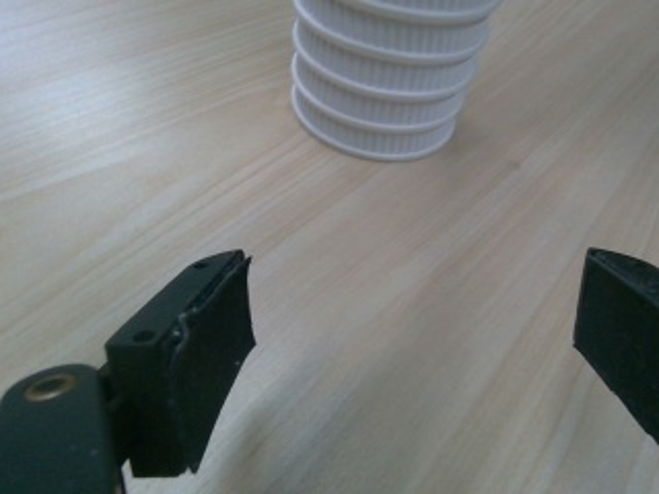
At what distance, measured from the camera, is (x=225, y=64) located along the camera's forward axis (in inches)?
8.90

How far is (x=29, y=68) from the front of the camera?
207 mm

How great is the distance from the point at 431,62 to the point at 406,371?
0.107m

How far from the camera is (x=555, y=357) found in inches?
5.56

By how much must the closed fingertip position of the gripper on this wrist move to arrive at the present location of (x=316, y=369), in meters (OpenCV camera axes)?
(-0.024, 0.029, 0.021)

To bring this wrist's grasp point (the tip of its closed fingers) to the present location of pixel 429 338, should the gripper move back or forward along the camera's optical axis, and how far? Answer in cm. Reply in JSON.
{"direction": "forward", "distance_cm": 3.0}

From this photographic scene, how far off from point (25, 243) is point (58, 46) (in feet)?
0.389

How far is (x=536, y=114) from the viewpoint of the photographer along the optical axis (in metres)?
0.228

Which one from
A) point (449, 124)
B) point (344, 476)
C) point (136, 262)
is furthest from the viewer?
point (449, 124)

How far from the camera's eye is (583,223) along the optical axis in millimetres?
181

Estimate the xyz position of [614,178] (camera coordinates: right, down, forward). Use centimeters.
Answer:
(13.7, -3.3, 20.2)

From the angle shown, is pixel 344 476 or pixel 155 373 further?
pixel 344 476

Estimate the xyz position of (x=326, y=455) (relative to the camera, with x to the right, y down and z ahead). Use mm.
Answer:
(-1, 56, 119)

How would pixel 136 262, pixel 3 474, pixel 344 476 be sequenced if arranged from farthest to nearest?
pixel 136 262 > pixel 344 476 > pixel 3 474

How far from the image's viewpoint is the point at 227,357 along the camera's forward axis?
86 millimetres

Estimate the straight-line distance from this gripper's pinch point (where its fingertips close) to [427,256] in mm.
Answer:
53

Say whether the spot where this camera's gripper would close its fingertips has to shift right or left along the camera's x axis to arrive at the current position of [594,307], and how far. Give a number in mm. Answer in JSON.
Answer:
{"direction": "right", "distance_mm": 33}

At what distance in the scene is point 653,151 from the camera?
219 mm

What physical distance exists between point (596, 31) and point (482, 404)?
30.4 cm

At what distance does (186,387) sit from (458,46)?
14.5cm

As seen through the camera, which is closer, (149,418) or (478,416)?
(149,418)

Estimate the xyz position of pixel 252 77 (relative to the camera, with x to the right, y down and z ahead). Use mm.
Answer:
(-37, -83, 222)

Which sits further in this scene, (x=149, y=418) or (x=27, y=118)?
(x=27, y=118)

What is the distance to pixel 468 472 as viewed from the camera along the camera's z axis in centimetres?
11.8

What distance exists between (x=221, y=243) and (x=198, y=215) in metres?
0.016

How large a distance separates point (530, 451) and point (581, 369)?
0.117 feet

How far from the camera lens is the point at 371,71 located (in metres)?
0.161
